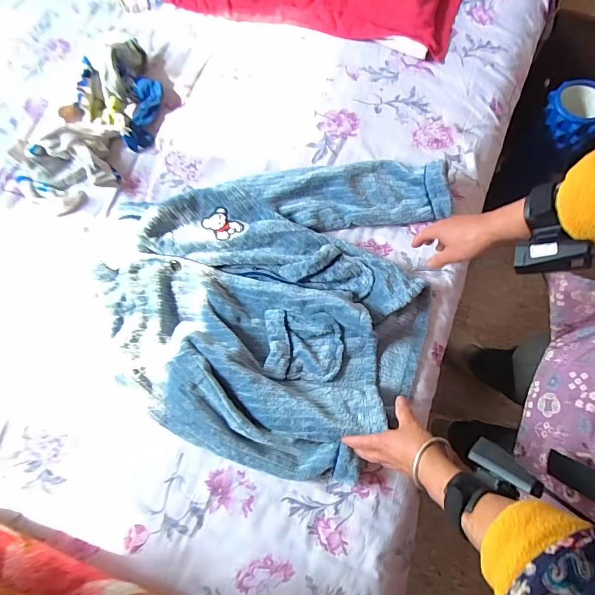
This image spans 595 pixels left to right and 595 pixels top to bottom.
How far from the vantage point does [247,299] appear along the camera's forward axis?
690mm

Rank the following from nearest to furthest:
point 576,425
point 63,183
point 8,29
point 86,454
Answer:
point 576,425
point 86,454
point 63,183
point 8,29

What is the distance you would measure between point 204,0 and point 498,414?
1272 millimetres

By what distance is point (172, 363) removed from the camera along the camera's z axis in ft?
2.100

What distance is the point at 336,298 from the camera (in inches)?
25.35

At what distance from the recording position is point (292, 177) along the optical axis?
743mm

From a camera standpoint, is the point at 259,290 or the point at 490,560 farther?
the point at 259,290

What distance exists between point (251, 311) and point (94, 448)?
343 millimetres

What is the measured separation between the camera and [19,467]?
25.08 inches

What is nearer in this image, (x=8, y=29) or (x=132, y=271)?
(x=132, y=271)

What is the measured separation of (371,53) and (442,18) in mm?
210

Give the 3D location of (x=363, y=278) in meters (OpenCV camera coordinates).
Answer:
(0.116, -0.033, 0.684)

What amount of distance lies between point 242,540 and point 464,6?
1.149 meters

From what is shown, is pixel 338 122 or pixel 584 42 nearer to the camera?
pixel 338 122

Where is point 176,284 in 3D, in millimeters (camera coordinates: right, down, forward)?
(-218, -23, 704)

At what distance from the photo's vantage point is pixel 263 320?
685 millimetres

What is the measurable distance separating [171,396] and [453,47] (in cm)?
91.3

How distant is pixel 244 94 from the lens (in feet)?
2.769

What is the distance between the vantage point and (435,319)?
686 mm

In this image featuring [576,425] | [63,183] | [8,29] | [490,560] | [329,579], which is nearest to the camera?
[490,560]

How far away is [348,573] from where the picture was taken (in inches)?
22.97

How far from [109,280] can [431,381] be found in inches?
22.94

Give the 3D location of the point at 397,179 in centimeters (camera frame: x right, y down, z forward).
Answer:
(19.1, -22.4, 74.4)
